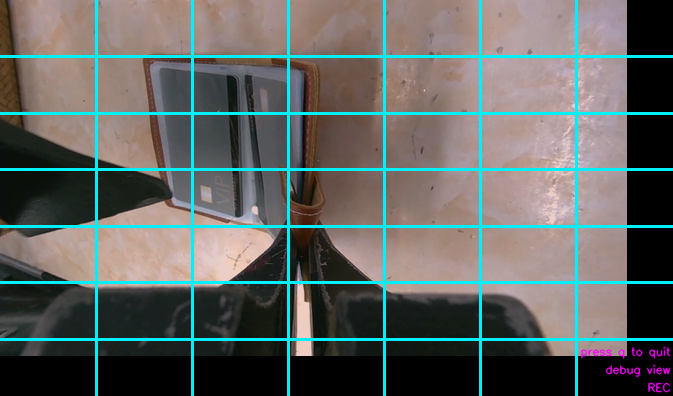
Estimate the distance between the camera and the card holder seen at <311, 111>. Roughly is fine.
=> 14 cm.
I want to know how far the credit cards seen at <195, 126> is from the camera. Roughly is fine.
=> 19 cm.
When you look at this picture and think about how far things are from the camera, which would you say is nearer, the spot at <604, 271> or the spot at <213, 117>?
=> The spot at <604, 271>.
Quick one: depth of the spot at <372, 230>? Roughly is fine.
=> 17 cm.
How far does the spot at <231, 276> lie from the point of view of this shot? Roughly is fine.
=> 24 cm.
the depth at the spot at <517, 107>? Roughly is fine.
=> 13 cm.
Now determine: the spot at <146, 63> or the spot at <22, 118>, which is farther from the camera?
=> The spot at <22, 118>.
